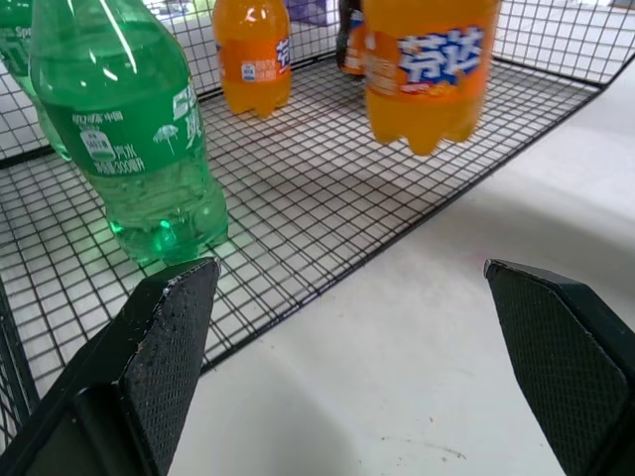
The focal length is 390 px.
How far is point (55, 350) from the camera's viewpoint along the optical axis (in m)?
0.19

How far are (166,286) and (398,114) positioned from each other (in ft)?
0.53

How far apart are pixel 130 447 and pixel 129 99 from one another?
0.14 m

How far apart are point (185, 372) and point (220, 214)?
156 mm

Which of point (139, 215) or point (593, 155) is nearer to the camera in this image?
point (139, 215)

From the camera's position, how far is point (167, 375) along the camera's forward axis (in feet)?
0.23

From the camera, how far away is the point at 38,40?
15.5 centimetres

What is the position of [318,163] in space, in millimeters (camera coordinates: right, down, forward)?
(2, -59, 300)

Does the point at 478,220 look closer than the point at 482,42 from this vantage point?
No

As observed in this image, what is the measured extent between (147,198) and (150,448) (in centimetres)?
14.9

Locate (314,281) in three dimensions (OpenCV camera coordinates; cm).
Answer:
(-0.1, 2.2, 21.2)

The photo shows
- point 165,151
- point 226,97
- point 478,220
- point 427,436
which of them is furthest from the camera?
point 226,97

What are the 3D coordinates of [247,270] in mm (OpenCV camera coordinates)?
(-39, 17, 223)

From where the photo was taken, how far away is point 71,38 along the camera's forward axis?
154mm

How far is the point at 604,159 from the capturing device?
289 millimetres

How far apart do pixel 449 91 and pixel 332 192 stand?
108 millimetres

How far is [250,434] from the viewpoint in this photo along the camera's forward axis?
0.502 feet

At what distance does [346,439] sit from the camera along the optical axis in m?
0.15

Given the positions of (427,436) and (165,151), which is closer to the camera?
(427,436)

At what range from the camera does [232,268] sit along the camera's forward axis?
0.23 m

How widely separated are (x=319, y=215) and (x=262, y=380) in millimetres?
116

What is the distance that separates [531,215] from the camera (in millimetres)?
246

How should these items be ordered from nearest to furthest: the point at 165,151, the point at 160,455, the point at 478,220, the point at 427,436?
1. the point at 160,455
2. the point at 427,436
3. the point at 165,151
4. the point at 478,220
